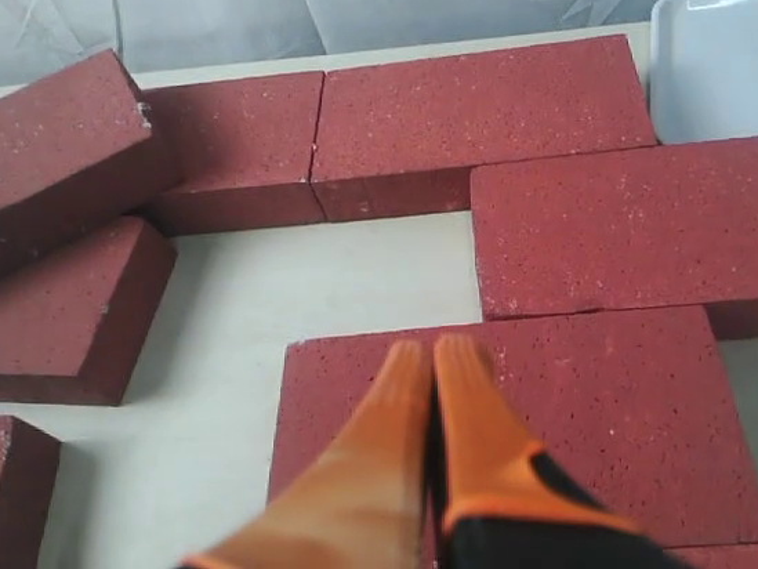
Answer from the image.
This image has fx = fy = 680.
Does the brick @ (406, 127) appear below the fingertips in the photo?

No.

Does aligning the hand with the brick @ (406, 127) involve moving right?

no

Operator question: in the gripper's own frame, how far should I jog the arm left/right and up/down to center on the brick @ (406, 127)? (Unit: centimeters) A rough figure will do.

Move the gripper 2 centimeters to the left and 4 centimeters down.

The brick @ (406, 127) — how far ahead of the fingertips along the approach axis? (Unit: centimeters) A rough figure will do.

38 centimeters along the approach axis.

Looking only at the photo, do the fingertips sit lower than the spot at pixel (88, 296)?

Yes.

